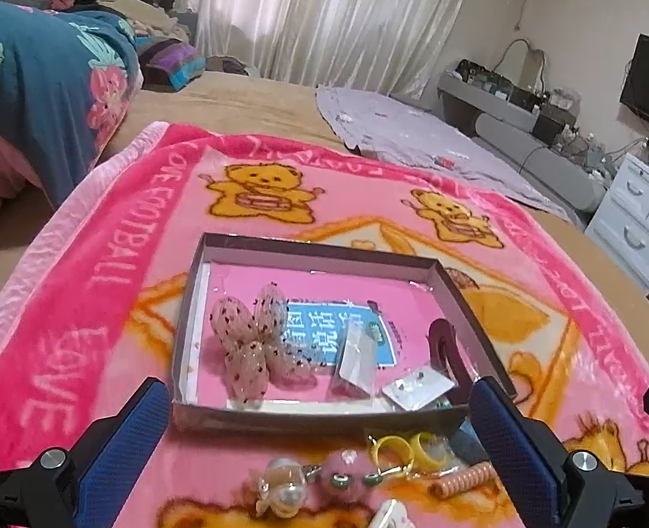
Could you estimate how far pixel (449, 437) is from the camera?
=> about 11.2 inches
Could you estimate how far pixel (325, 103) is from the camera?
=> about 52.3 inches
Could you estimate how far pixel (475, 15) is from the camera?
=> about 94.1 inches
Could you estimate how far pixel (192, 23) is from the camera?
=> about 79.8 inches
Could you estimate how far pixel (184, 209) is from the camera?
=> about 19.4 inches
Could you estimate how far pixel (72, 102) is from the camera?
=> about 14.4 inches
